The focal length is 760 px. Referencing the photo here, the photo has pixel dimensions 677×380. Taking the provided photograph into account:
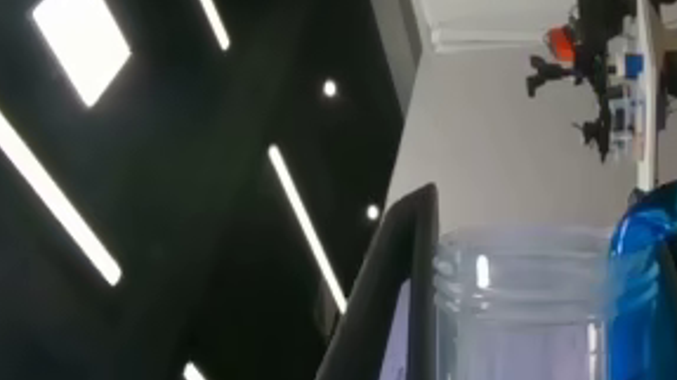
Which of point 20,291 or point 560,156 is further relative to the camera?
point 560,156

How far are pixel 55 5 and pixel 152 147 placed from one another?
0.910 metres

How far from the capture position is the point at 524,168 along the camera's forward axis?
416.4 cm

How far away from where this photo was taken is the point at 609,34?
3311mm

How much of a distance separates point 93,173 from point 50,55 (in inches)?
23.83

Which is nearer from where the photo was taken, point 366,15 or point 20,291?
point 20,291

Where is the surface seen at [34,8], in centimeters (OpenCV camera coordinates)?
(-141.7, -85.4, 397.0)

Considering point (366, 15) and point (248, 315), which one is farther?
point (366, 15)

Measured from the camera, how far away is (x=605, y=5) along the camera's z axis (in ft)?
11.124

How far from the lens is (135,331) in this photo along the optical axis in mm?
4301

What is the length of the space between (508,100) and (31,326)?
9.384ft

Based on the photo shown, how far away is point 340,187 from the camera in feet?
20.258

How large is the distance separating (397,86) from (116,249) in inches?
105.75

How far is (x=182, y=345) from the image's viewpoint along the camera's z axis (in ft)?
14.990

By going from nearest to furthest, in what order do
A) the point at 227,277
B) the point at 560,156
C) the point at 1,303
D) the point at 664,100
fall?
the point at 664,100 → the point at 1,303 → the point at 560,156 → the point at 227,277

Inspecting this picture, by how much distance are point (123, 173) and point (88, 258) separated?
1.739 feet

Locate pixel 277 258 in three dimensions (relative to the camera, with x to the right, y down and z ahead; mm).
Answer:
(-401, 480, 5398)

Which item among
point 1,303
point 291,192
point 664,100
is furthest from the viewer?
point 291,192

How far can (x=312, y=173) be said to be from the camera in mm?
5881

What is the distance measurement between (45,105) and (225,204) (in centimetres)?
134.7

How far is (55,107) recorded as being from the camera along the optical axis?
402.3 centimetres

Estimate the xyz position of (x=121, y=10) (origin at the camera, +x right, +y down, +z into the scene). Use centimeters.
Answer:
(-114.9, -96.5, 446.7)

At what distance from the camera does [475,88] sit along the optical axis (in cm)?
480.0
